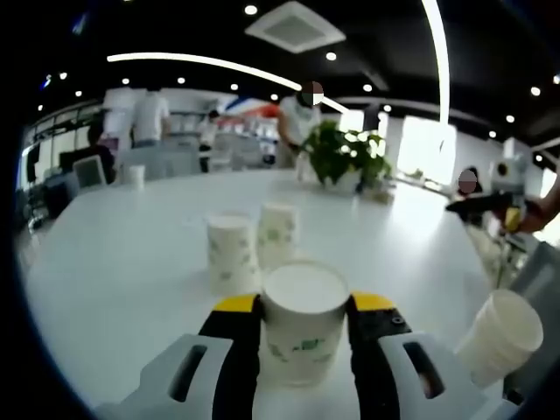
more distant: the green plant at column 346, row 156 or the paper cup at column 304, row 324 - the green plant
the green plant at column 346, row 156 to the spot at pixel column 423, row 306 straight line - 569 mm
the paper cup at column 304, row 324–the spot at pixel column 241, row 221 distance - 139 mm
the spot at pixel column 220, row 100 camera distance - 4169 mm
